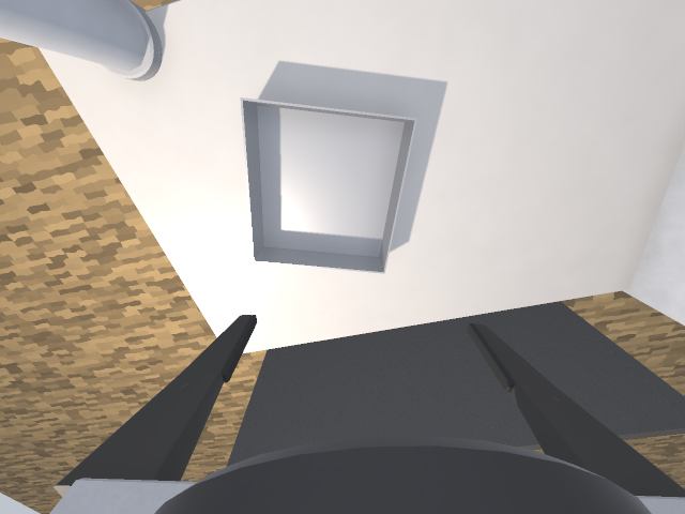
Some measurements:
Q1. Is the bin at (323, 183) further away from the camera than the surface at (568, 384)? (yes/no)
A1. No.

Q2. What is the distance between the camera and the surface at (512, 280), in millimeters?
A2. 505 mm.

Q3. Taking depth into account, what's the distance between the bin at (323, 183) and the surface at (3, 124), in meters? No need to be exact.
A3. 1.70 m.

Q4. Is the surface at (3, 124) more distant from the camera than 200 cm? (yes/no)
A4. No.

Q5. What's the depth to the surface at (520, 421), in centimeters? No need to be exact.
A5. 50 cm.

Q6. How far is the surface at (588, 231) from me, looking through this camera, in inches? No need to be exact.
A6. 18 in.

